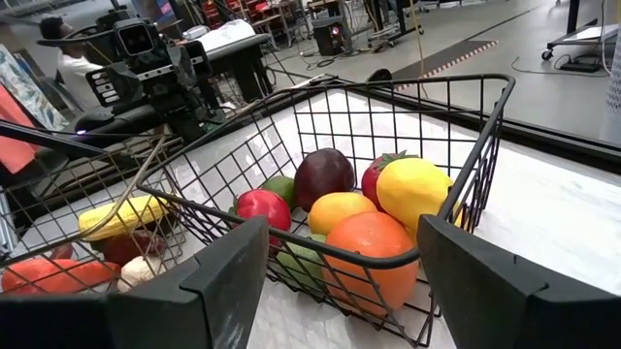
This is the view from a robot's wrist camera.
**How far past the fingertips, in the pointing direction, is the orange at x=370, y=234, in meters?**
I'd say 0.103 m.

**Align with the orange at x=370, y=234: left or right?**
The orange at x=370, y=234? right.

**The orange at x=370, y=234 - up or down from the tool axis in the wrist image?**
Looks like down.

**Can you tell me the distance from the gripper's fingers to the yellow fruit at x=337, y=205, in meters?**
Around 0.194 m, I'd say.

